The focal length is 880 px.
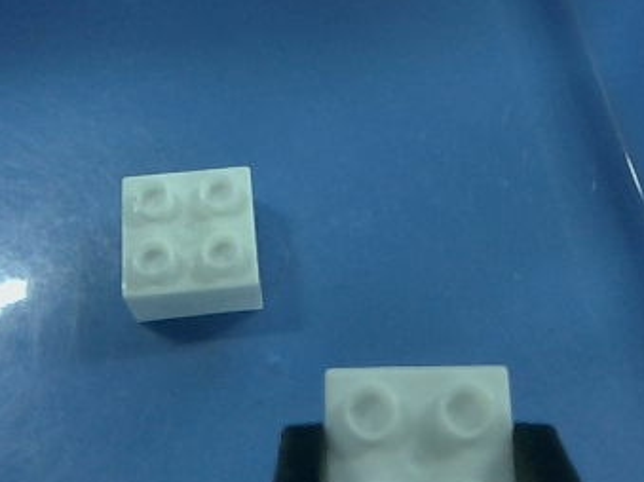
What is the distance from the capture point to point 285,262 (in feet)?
0.772

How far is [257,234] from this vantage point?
0.782ft

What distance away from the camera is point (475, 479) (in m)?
0.149

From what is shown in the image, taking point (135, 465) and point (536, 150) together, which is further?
point (536, 150)

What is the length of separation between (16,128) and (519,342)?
0.150m

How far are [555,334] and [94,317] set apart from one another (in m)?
0.118

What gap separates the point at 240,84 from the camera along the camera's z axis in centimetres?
25.6

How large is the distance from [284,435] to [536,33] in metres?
0.162

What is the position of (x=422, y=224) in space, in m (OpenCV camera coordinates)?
(0.027, -0.004, 0.240)

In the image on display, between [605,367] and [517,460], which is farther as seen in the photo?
[605,367]

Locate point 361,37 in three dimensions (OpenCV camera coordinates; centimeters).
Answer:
(1.2, -6.2, 26.3)

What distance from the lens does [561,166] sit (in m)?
0.248

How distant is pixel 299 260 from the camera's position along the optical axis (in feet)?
0.773

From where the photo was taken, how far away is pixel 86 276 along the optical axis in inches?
9.17

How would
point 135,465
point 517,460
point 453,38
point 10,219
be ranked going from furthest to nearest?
point 453,38
point 10,219
point 135,465
point 517,460

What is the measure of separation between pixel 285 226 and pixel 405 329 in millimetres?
42

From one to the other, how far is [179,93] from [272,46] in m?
0.031

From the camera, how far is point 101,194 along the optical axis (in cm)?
24.2

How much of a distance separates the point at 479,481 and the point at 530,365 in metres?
0.082

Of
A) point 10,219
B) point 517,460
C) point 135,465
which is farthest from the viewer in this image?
point 10,219

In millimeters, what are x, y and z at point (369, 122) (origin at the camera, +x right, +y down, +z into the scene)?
(14, -34, 252)

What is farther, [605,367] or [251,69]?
[251,69]

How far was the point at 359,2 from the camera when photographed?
26.8 cm
